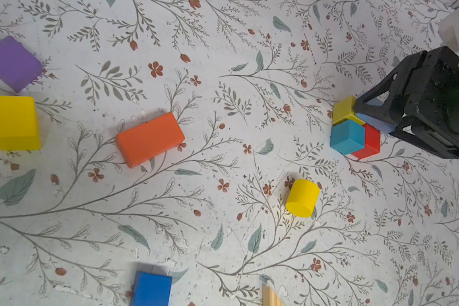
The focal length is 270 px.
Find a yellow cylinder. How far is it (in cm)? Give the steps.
Pixel: (305, 192)
Endpoints: (296, 215), (309, 181)
Apparent span = √((309 - 296)² + (215 - 181)²) = 36 px
Physical span ≈ 4.0 cm
Depth = focal length · physical span / apparent span = 270 · 4.0 / 36 = 30.0 cm
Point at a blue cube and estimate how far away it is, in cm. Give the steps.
Pixel: (151, 284)
Endpoints: (133, 290), (169, 296)
Apparent span = √((169 - 133)² + (296 - 290)²) = 36 px
Physical span ≈ 3.0 cm
Depth = focal length · physical span / apparent span = 270 · 3.0 / 36 = 22.5 cm
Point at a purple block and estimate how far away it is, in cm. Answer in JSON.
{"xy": [8, 59], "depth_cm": 21.7}
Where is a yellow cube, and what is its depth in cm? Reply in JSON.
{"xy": [14, 127], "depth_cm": 19.6}
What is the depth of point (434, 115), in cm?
25.8
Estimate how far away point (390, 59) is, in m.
0.472
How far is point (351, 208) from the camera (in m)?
0.363
